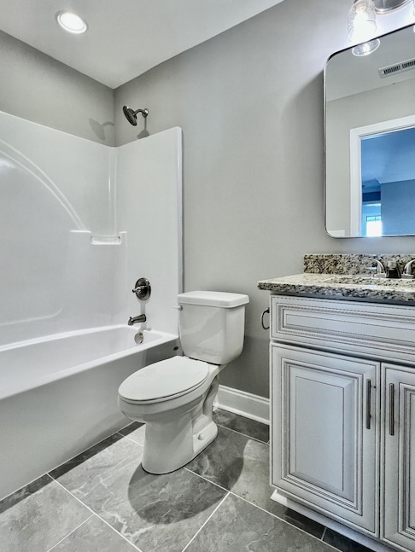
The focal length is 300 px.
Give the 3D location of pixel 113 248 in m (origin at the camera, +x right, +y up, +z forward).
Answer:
(-0.77, 0.24, 2.48)

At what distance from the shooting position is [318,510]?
1.10 metres

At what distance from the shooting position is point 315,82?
1502mm

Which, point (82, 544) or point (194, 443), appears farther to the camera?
point (194, 443)

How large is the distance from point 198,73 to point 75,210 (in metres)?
1.32

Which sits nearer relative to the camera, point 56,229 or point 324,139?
point 324,139

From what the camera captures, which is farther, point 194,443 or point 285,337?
point 194,443

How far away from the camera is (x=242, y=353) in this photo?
6.23ft

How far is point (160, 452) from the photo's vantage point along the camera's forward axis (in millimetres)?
1473

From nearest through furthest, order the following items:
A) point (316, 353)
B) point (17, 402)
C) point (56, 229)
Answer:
point (316, 353) < point (17, 402) < point (56, 229)

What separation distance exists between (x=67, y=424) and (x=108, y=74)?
2.46 m

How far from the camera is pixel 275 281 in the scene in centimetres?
114

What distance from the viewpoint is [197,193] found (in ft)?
6.66

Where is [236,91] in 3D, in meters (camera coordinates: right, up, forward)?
(0.19, 1.16, 1.79)

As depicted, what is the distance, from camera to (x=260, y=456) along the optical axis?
5.09 feet

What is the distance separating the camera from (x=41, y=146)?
2.04 metres

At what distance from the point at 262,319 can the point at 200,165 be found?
3.64ft

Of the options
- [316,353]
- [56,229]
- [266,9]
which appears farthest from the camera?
[56,229]

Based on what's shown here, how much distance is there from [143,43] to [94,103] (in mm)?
688

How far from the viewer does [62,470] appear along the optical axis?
1.52 m

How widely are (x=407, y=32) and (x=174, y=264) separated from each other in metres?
1.77

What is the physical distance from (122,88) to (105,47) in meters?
0.46

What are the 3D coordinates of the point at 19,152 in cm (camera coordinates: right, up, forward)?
(-121, 81, 194)
